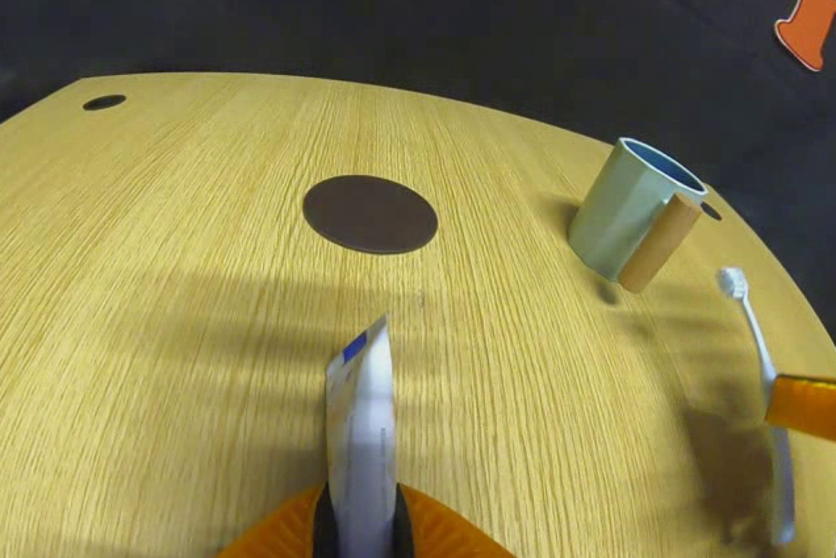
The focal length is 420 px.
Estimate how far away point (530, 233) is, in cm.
29.6
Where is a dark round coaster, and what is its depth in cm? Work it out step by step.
Pixel: (367, 212)
Edge pixels: (304, 198), (435, 231)
Size in the image = √((435 - 304)² + (231 - 198)²) = 135 px
Physical size ≈ 9.2 cm
Distance from the camera = focal length × physical size / size in the image = 420 × 9.2 / 135 = 28.6 cm
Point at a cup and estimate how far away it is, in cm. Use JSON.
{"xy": [642, 179], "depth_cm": 22.4}
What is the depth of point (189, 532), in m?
0.126
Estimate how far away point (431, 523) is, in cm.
11.2
